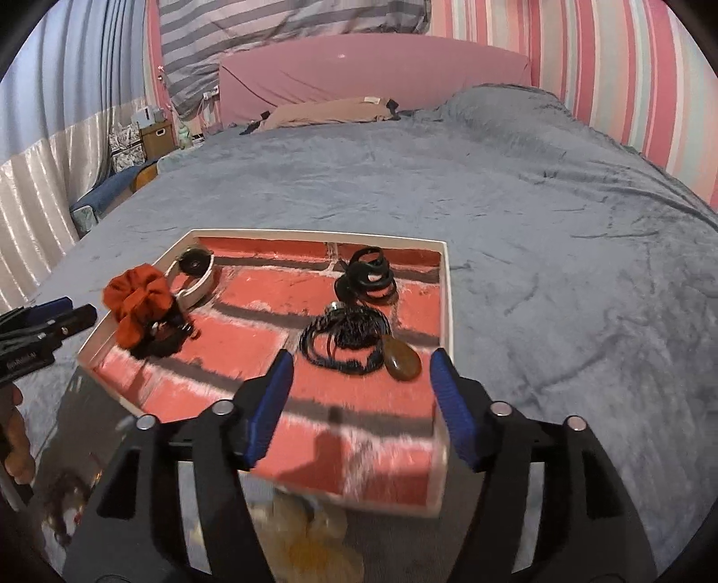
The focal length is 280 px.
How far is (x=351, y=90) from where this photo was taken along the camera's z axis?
1323 mm

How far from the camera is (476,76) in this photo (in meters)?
1.193

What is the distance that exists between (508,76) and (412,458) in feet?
6.352

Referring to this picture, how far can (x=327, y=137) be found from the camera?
0.845 metres

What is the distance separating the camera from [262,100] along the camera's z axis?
135.2 centimetres

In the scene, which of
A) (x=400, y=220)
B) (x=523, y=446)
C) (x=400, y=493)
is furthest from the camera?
(x=400, y=220)

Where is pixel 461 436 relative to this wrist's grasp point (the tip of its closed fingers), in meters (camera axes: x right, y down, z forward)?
(0.031, 0.010, -0.056)

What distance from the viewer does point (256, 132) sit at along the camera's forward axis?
114.4 centimetres

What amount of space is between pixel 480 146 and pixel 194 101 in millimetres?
1825

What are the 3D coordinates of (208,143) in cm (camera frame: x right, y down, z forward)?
(-73.6, -69.2, 108.4)

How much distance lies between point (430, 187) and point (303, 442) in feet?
1.486

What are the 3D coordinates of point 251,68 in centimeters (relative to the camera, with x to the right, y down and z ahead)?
(-66.6, -134.4, 123.0)

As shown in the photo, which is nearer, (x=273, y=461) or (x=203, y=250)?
(x=273, y=461)

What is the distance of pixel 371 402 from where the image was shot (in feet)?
0.590

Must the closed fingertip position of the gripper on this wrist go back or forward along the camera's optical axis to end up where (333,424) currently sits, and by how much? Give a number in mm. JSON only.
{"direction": "forward", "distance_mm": 39}

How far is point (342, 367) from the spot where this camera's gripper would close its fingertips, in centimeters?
7.6

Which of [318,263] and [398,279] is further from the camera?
[318,263]

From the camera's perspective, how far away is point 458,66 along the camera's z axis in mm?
1184

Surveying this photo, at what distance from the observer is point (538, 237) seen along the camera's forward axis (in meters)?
0.335

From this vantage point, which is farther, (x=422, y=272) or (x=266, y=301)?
(x=422, y=272)

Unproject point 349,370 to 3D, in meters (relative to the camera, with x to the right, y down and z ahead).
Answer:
(-0.007, 0.063, 0.199)

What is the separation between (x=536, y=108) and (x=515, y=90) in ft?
0.755

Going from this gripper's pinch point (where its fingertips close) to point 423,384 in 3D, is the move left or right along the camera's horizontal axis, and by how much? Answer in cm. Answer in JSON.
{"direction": "right", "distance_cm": 4.5}

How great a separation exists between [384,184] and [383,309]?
312mm

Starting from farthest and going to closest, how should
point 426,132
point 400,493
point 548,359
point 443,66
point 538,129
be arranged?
point 443,66
point 426,132
point 538,129
point 548,359
point 400,493

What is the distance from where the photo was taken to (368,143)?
74.9 cm

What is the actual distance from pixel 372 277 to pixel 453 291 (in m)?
0.088
